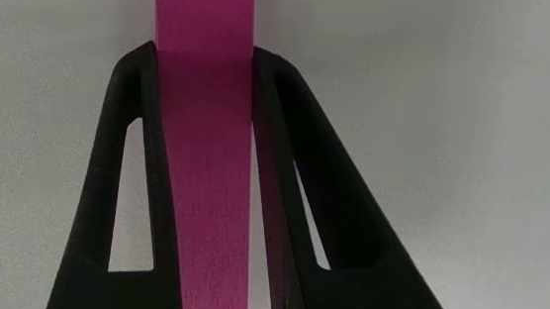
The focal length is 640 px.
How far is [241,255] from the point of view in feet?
0.414

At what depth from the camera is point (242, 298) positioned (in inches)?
5.10

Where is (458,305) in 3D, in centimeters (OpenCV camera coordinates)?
(4.0, 3.3, 15.5)

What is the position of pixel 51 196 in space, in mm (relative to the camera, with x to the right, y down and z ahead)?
(-46, 9, 128)

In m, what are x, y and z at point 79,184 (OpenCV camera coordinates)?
(-0.040, 0.006, 0.129)

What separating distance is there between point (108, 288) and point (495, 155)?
9.4cm

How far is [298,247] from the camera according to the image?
85 mm

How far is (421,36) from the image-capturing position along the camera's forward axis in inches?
5.12

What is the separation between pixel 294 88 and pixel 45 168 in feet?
0.179

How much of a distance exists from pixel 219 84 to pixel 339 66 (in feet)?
0.092

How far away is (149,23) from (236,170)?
32mm

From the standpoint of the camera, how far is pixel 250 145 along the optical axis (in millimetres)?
119

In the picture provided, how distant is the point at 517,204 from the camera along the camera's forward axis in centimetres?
14.8

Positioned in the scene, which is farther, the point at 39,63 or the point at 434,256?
the point at 434,256

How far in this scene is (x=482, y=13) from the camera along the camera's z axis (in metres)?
0.131

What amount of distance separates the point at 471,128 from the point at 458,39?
19mm

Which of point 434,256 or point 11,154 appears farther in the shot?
point 434,256

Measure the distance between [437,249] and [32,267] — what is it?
3.46 inches

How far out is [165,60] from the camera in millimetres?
110

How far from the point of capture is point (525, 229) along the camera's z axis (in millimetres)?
150

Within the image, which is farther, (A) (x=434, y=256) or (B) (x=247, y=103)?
(A) (x=434, y=256)
